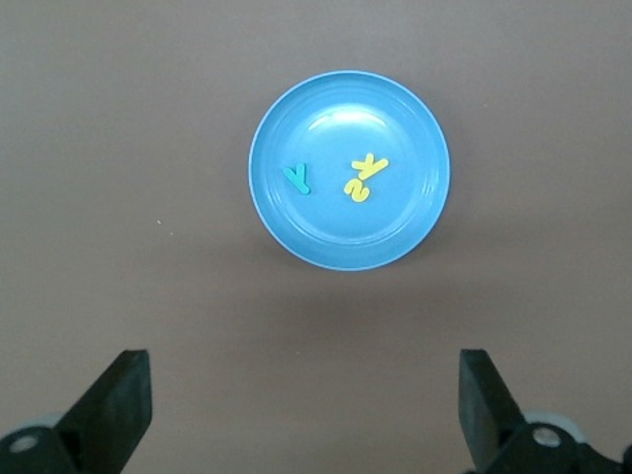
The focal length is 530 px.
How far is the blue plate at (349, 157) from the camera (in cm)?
52.2
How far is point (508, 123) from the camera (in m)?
0.529
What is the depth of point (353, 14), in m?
0.527
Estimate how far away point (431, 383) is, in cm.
55.5
